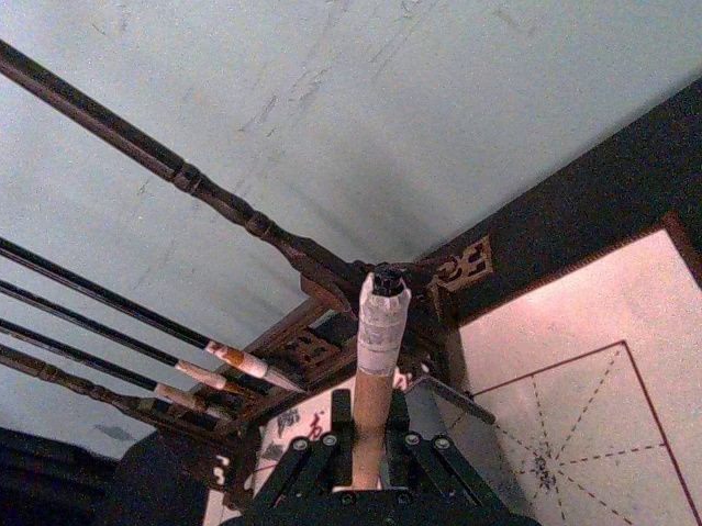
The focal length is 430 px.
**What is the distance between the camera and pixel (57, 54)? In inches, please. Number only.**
11.0

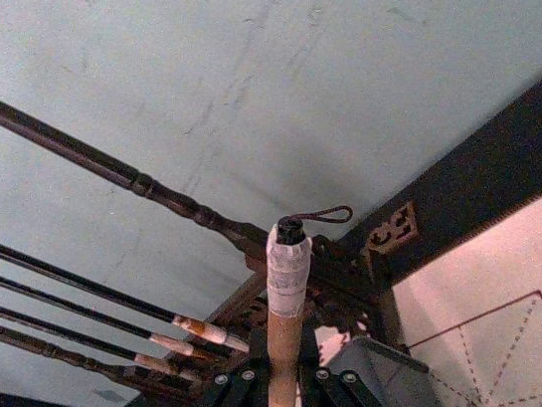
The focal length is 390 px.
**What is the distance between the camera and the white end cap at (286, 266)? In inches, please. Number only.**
4.9

